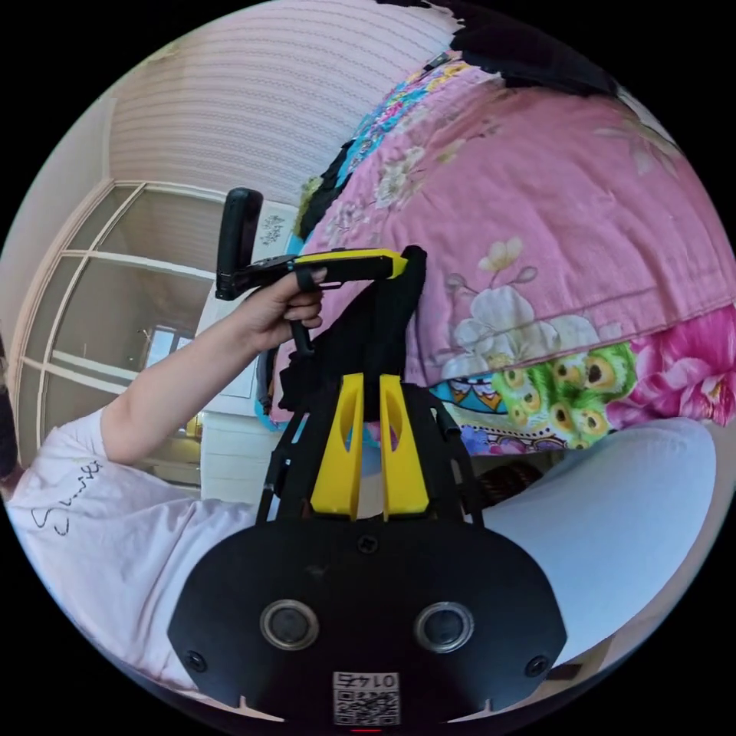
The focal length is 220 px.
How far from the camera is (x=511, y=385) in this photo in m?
0.19

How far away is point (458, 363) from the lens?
0.774 feet

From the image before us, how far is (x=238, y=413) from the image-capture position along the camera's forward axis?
153.4cm

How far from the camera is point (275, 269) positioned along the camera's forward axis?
0.664 feet

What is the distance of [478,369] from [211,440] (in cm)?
202.2

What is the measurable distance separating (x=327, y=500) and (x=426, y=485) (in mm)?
32

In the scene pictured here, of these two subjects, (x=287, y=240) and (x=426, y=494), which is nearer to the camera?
(x=426, y=494)

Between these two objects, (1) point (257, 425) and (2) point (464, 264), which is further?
(1) point (257, 425)

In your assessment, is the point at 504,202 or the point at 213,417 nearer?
the point at 504,202

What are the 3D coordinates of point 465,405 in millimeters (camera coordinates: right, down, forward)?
(114, 36, 242)

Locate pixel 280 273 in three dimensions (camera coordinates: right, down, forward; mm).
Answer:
(-98, -112, 208)

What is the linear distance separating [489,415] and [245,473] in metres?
2.03

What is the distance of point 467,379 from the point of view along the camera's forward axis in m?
0.23

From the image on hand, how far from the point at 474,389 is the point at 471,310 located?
3.49 inches

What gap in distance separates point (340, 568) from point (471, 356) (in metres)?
0.23

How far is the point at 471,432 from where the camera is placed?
0.26 meters

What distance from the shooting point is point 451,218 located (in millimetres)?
251

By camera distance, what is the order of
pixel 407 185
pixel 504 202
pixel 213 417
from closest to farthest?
pixel 504 202 < pixel 407 185 < pixel 213 417

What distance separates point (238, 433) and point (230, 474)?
373mm

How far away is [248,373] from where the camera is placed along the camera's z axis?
161.0 cm

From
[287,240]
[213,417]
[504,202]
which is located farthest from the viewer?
[287,240]

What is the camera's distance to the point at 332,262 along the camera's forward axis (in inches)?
8.09

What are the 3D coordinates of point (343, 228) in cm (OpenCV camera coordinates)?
(-9.9, -52.7, 66.5)
